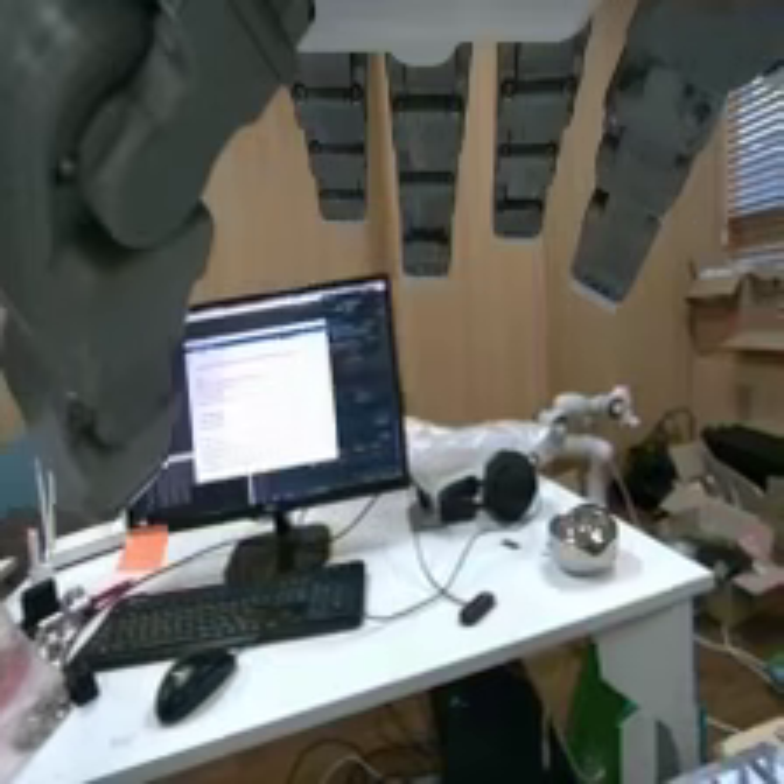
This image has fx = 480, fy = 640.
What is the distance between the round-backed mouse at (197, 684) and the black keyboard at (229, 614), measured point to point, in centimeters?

15 centimeters.

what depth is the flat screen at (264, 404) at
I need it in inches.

37 inches.

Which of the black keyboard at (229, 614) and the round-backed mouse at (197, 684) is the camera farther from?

The black keyboard.

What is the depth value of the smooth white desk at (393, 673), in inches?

24 inches.

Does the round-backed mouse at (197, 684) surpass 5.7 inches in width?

Nope.

